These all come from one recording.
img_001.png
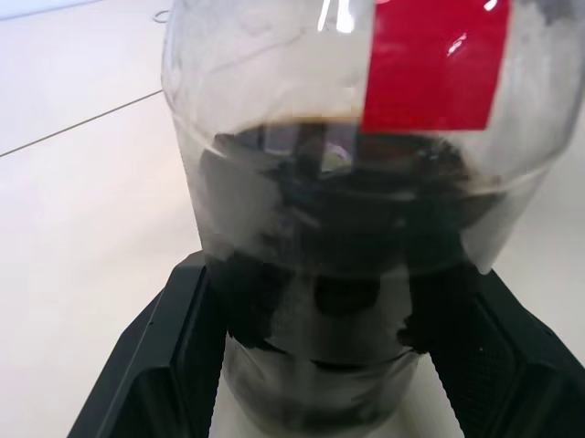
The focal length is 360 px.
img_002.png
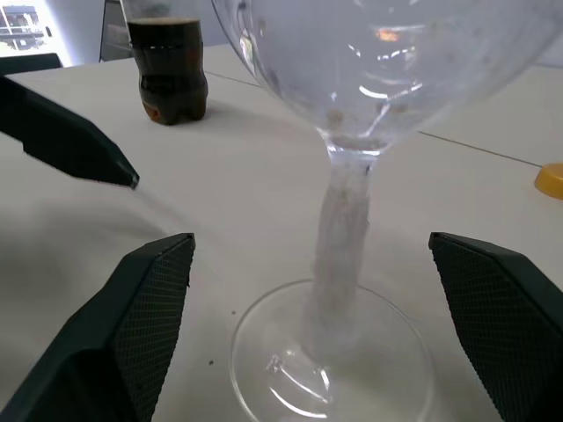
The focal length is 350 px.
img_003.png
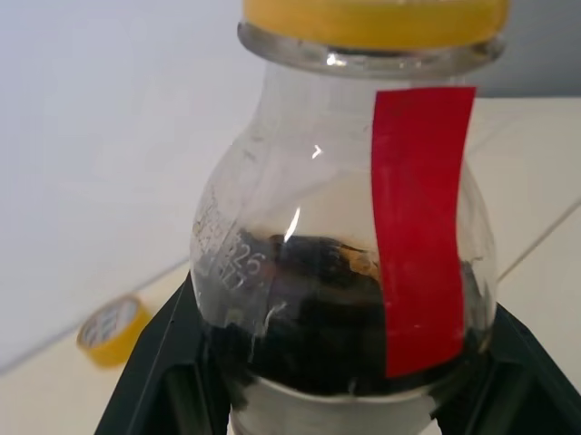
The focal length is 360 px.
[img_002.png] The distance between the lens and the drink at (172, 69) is 302 millimeters.
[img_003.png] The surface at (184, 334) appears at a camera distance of 65 millimeters.
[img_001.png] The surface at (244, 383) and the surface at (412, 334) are 44 millimeters apart.
